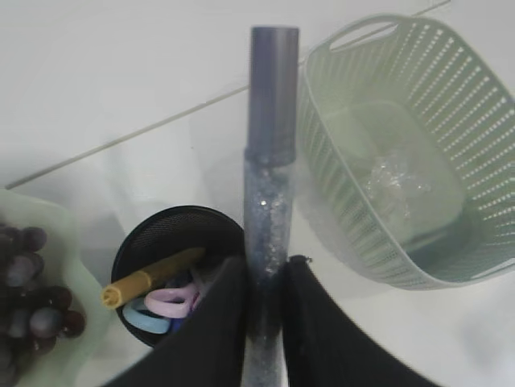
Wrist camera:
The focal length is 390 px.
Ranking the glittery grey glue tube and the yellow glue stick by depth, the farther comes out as the yellow glue stick.
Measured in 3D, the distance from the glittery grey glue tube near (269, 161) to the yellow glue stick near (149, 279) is 15.7 centimeters.
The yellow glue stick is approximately 1.2 centimeters in width.
